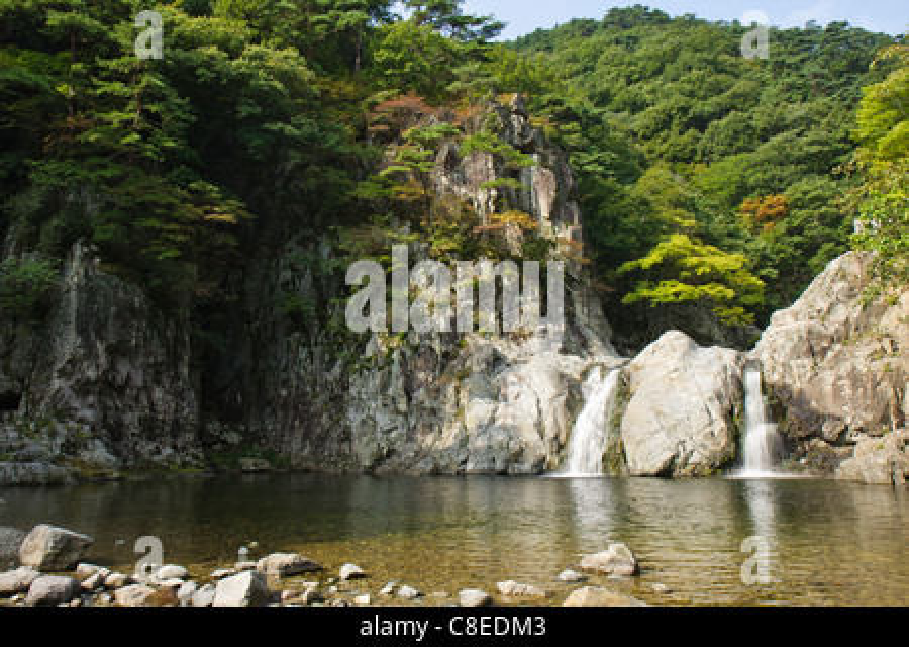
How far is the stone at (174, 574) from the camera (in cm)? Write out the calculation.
Opposite edges: (155, 575), (189, 572)
Actual size ~ 35.9 cm
Apparent size = sqrt((189 - 155)**2 + (575 - 572)**2) = 34 px
Focal length ~ 630 px
Distance from the camera = focal length * actual size / apparent size = 630 * 35.9 / 34 = 665.2 cm
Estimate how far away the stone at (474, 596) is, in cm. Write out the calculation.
Opposite edges: (457, 597), (491, 597)
Actual size ~ 30.1 cm
Apparent size = 491 - 457 = 34 px
Distance from the camera = focal length * actual size / apparent size = 630 * 30.1 / 34 = 557.7 cm
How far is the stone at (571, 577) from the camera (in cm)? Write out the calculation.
Opposite edges: (557, 575), (586, 578)
Actual size ~ 30.3 cm
Apparent size = sqrt((586 - 557)**2 + (578 - 575)**2) = 29 px
Distance from the camera = focal length * actual size / apparent size = 630 * 30.3 / 29 = 658.2 cm
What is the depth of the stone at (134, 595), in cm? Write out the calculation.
Opposite edges: (113, 592), (154, 592)
Actual size ~ 37.3 cm
Apparent size = 154 - 113 = 41 px
Distance from the camera = focal length * actual size / apparent size = 630 * 37.3 / 41 = 573.1 cm
